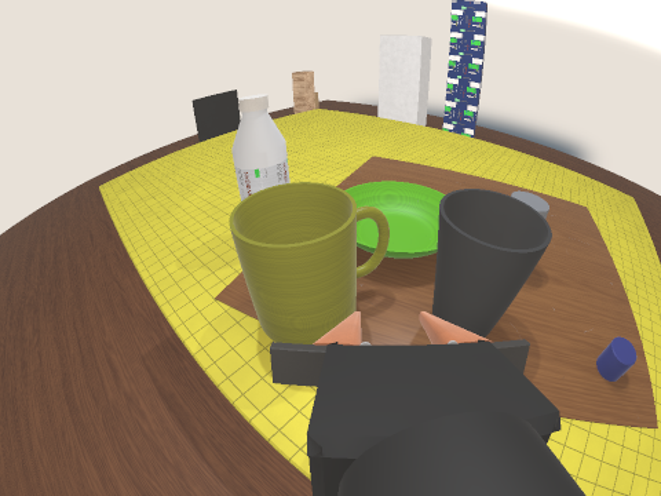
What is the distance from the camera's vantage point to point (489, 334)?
22.6cm

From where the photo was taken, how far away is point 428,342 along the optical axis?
0.227 m

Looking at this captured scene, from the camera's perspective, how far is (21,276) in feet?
4.802

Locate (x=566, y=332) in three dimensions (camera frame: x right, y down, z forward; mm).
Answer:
(226, 83, 211)

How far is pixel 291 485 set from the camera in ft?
2.157

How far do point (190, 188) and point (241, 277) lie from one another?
1.006 feet

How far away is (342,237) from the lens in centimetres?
18.4

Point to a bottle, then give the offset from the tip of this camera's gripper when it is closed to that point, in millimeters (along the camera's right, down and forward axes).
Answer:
(258, 148), offset (-106, -137, 98)

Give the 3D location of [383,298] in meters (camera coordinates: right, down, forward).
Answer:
(0.050, 0.047, 0.272)

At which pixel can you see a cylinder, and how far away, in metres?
(616,358), 0.150 metres

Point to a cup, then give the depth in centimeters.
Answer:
(481, 266), 16.6 centimeters

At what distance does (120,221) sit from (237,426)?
0.737m

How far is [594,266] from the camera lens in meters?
0.278

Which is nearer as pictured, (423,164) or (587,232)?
(587,232)

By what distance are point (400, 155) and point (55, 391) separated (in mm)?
1657

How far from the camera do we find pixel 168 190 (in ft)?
1.687

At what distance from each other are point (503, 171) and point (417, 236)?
13.69 inches

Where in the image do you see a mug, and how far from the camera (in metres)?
(309, 270), 0.182 metres

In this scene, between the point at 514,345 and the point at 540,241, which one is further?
the point at 540,241

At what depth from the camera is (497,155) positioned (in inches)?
24.23

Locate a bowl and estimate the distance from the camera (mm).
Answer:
(404, 218), 376 mm

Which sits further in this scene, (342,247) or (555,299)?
(555,299)
